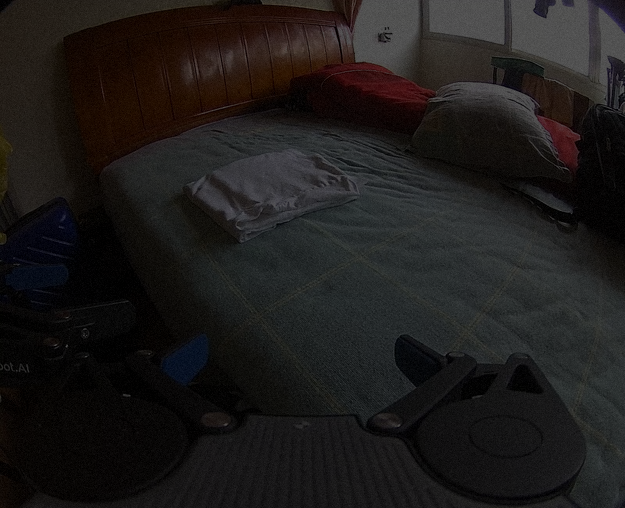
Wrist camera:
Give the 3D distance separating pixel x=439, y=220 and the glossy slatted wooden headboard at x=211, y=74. Roughly 105.7 cm.
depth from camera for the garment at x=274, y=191 Roughly 46.7 cm.
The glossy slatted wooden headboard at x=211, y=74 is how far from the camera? Roughly 94.6 cm.
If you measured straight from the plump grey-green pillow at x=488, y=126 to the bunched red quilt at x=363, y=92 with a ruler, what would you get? Roughly 47.6 cm.
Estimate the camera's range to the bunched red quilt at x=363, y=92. Roughly 87.6 cm.
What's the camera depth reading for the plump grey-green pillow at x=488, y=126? Roughly 57.2 cm.
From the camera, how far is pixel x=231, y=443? Roughly 5.0 cm.
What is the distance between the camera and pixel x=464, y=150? Roughly 60.9 cm.
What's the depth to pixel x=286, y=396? Roughly 23.7 cm.
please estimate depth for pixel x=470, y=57 Roughly 162.3 cm.
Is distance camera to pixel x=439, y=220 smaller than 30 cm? No.
